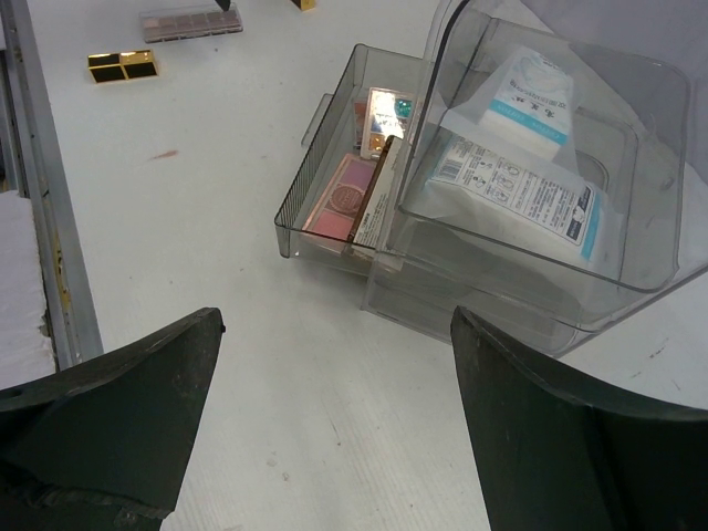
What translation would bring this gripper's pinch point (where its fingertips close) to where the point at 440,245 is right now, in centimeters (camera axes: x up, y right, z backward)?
(3.5, 6.4, -14.2)

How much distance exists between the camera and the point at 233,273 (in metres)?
0.418

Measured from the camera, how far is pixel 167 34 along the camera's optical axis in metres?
0.570

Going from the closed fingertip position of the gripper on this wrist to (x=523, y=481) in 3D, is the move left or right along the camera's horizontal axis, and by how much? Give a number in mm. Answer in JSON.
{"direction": "right", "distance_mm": 42}

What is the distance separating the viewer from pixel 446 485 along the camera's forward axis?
34.6 centimetres

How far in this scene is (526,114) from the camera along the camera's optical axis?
317mm

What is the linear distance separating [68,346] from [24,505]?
1.233ft

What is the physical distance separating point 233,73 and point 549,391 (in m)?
0.578

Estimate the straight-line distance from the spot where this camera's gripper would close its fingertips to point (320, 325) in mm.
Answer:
255

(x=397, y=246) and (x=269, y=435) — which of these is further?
(x=269, y=435)

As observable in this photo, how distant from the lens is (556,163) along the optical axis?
305 millimetres

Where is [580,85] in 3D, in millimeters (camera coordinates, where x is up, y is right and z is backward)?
(158, 192, -364)

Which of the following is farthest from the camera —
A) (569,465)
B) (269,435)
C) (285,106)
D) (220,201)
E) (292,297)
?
(285,106)

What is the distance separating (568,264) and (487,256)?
0.048 metres

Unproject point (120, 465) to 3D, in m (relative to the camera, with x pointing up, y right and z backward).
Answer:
(-0.039, -0.047, -0.086)

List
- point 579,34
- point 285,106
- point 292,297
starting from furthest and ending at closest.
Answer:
point 579,34 → point 285,106 → point 292,297

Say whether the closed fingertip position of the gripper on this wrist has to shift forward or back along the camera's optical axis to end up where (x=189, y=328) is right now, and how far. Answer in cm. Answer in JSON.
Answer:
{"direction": "back", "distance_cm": 2.7}

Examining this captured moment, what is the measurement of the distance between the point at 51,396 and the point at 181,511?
0.304 metres

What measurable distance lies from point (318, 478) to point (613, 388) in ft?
0.992

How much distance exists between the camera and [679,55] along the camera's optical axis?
0.513 m

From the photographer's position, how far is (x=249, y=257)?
1.403 ft

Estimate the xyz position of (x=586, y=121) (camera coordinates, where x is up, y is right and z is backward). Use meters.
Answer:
(0.122, 0.188, -0.347)

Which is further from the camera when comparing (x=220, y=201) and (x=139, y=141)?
(x=139, y=141)

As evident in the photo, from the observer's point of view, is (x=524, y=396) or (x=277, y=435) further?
(x=277, y=435)

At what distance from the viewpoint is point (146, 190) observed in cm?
45.5

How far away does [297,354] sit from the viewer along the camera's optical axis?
1.266 feet

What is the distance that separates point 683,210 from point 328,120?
28.8 centimetres
